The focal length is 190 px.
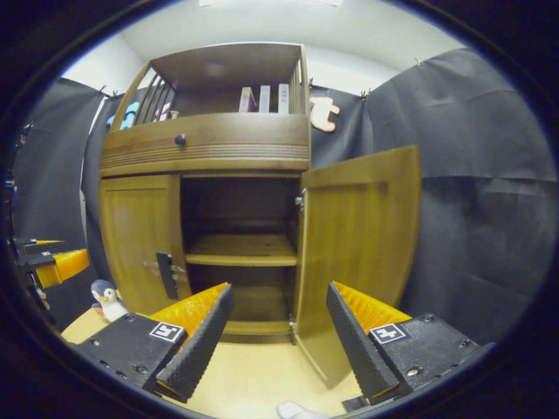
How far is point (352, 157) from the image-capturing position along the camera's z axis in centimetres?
97.3

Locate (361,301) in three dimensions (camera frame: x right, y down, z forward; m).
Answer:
(0.058, 0.073, 0.106)

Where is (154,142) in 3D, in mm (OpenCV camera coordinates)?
(-291, -180, 335)

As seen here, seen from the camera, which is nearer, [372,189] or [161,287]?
[372,189]

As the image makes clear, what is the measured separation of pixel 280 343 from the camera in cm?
47.2

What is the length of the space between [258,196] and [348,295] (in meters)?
0.648

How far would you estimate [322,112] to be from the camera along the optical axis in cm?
91.3

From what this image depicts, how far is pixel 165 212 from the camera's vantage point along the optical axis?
0.358 m

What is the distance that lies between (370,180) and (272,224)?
59.7 centimetres

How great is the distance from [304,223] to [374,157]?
0.716ft

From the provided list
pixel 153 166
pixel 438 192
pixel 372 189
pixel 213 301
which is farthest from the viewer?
pixel 438 192

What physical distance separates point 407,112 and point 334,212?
0.891 m

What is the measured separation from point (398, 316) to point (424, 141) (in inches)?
34.79

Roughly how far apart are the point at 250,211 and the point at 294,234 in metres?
0.330

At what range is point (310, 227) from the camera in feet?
1.128

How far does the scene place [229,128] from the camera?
357 mm

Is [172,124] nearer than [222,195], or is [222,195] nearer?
[172,124]

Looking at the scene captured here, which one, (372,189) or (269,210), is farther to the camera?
(269,210)

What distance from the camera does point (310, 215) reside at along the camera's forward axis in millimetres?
346

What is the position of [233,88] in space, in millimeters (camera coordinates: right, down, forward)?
(-221, -658, 692)

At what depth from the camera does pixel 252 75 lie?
600 mm

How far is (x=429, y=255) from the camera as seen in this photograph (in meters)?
0.592

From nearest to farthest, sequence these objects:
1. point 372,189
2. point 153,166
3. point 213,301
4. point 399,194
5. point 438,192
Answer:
point 213,301
point 399,194
point 372,189
point 153,166
point 438,192
